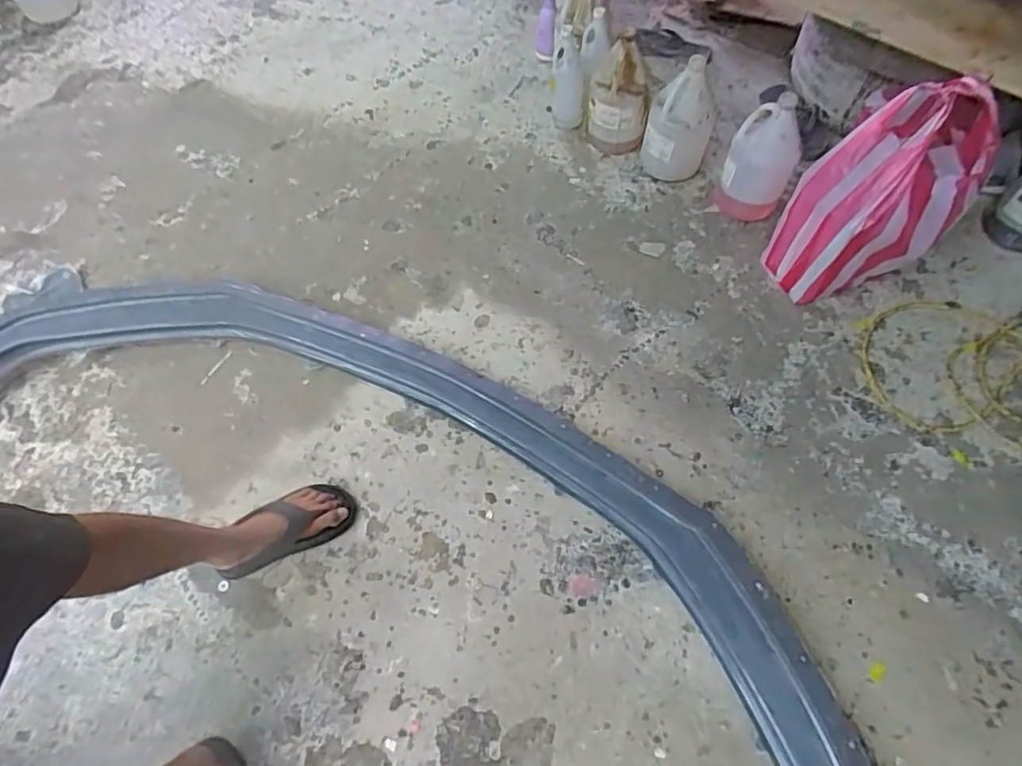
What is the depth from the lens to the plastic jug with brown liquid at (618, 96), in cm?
145.0
